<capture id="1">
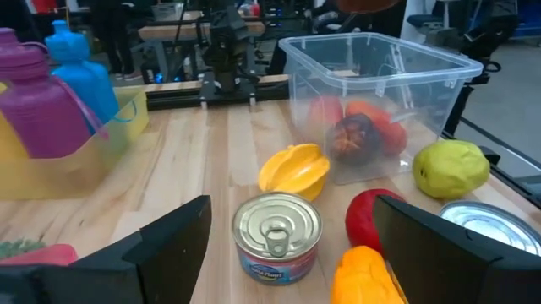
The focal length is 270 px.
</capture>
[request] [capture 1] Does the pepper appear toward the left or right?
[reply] Right.
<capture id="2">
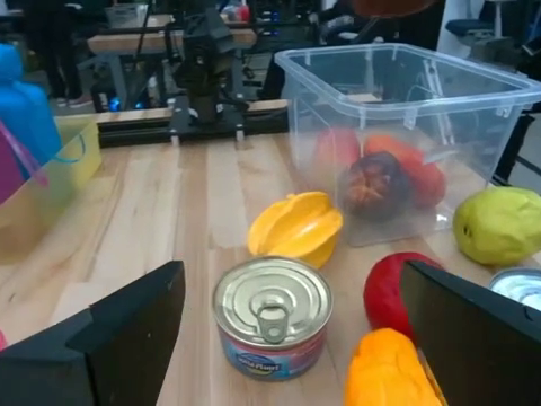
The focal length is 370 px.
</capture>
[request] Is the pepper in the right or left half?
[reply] Right.
